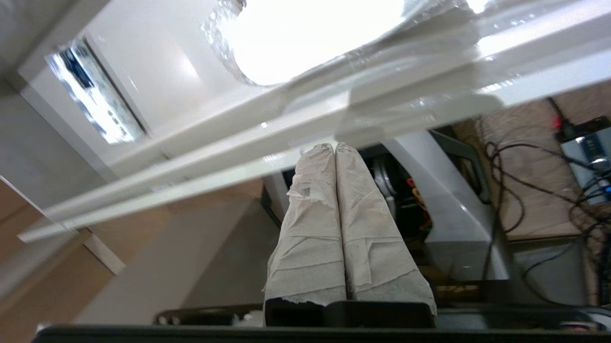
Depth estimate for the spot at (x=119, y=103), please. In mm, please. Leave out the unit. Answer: 594
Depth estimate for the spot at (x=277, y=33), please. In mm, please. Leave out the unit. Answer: 347
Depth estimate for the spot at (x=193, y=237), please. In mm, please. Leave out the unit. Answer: 1226
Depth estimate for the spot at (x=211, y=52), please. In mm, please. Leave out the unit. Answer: 472
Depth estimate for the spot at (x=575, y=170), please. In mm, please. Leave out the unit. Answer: 739
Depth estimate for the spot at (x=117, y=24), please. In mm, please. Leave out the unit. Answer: 492
